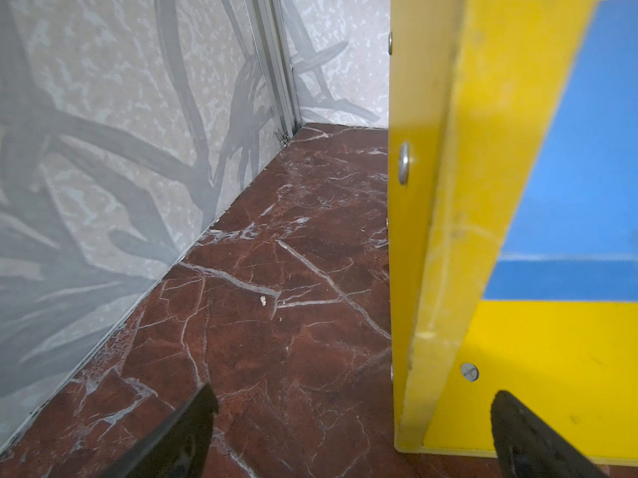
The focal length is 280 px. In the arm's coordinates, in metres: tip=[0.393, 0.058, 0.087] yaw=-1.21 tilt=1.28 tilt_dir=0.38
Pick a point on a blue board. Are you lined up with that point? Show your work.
Blue board: pixel (636, 224)
Going straight down, the gripper lands at: (361, 467)
Gap right in the picture ≈ 0.058 m
Gap up in the picture ≈ 0.006 m
Picture right, in the arm's axes = (cos(yaw), sin(yaw)) = (cos(-1.21), sin(-1.21)) = (0.353, -0.936)
Picture up, in the arm's axes = (-sin(yaw), cos(yaw)) = (0.936, 0.353)
Move = gap right * picture right + gap up * picture up = 0.058 * (0.353, -0.936) + 0.006 * (0.936, 0.353) = (0.026, -0.052) m
New position = tip + move = (0.393, 0.058) + (0.026, -0.052) = (0.419, 0.006) m
Length of the move = sqrt(0.026^2 + (-0.052)^2) = 0.058 m
Lined up (within 0.02 m)? 0.058 >= 0.02, so no
